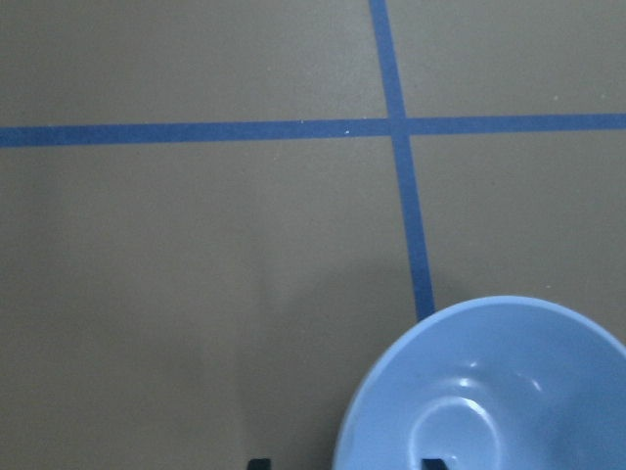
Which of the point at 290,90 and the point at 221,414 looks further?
the point at 290,90

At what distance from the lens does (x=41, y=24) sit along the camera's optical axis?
0.224 meters

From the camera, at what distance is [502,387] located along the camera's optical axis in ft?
0.666

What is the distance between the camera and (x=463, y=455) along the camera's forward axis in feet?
0.664

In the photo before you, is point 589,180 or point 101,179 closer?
point 101,179

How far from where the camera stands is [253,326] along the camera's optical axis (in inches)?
8.14

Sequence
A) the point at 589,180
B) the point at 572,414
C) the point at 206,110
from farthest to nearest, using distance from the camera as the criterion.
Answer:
the point at 589,180 → the point at 206,110 → the point at 572,414

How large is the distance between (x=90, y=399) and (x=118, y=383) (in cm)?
1.3

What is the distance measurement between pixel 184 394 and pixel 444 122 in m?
0.188

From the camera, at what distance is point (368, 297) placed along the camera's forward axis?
8.58 inches

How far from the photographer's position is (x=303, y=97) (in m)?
0.237

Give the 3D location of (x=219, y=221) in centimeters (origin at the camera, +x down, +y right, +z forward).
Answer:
(-0.7, -4.4, 21.5)

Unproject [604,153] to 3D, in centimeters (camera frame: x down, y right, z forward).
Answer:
(-4.8, 16.6, 25.8)

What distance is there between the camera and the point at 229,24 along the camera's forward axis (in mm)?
240

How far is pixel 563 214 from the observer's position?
0.802ft

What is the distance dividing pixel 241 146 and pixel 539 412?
185 millimetres

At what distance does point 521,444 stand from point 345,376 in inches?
3.31

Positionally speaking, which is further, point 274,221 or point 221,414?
point 274,221

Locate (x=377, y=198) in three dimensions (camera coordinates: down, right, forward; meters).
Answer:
(-0.020, 0.032, 0.230)

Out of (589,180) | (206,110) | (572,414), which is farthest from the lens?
(589,180)

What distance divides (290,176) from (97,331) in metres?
0.113

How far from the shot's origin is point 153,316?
7.91 inches
